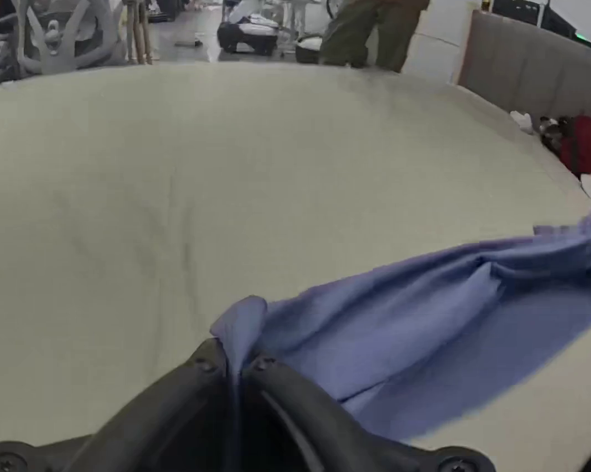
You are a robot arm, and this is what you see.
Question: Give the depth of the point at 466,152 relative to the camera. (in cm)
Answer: 57.7 centimetres

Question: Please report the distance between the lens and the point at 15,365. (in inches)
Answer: 6.1 inches

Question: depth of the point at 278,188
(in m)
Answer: 0.372 metres

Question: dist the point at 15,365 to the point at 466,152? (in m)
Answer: 0.741 metres

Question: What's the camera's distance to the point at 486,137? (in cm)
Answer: 68.0 centimetres

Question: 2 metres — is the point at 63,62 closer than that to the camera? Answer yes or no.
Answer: yes

